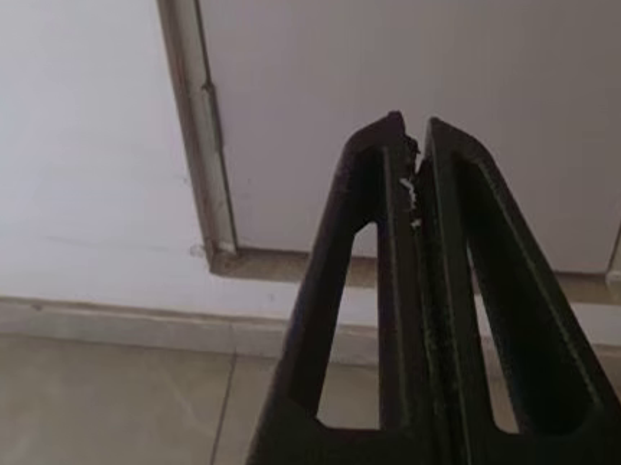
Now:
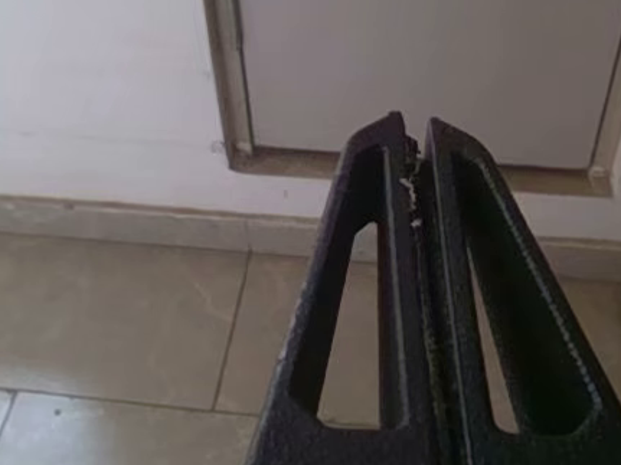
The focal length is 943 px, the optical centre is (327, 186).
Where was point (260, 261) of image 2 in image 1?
[245, 365]
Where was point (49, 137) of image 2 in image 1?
[12, 238]
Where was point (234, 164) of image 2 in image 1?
[215, 268]
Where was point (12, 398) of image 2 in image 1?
out of view
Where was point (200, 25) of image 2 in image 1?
[175, 129]
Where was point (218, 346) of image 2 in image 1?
out of view
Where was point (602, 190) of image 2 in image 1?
out of view
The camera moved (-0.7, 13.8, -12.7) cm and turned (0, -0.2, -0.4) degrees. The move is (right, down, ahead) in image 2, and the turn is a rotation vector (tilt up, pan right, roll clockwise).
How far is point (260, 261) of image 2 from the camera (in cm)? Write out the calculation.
Same point in image 1: (245, 365)
Lens distortion: small
Without the rotation = (245, 365) rotated by (0, 0.2, 0.4) degrees = (247, 364)
Parallax in y = 364 - 261 = 103 px
Pixels from centre = 364 - 186 = 178 px
Depth = (focal length * move down - pixels from centre * move ahead) / parallax = (943 * 13.8 - 178 * (-12.7)) / 103 = (13013.4 - (-2260.6)) / 103 = 15274 / 103 = 148.3 cm
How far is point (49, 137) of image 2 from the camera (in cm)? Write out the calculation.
Same point in image 1: (12, 238)
Lens distortion: small
Without the rotation = (12, 238) rotated by (0, 0.2, 0.4) degrees = (15, 236)
Parallax in y = 236 - 137 = 99 px
Pixels from centre = 236 - 186 = 50 px
Depth = (focal length * move down - pixels from centre * move ahead) / parallax = (943 * 13.8 - 50 * (-12.7)) / 99 = (13013.4 - (-635)) / 99 = 13648.4 / 99 = 137.9 cm
